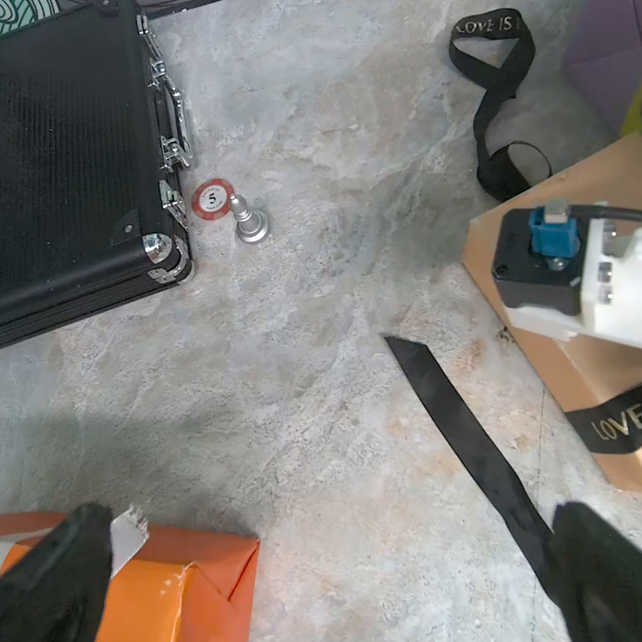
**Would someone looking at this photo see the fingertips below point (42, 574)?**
No.

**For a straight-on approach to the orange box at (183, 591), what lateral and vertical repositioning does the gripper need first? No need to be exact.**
Left by 7 centimeters, down by 13 centimeters.

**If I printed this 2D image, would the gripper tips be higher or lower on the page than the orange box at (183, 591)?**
Higher.

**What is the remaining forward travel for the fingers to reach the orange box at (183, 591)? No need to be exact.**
6 centimeters.

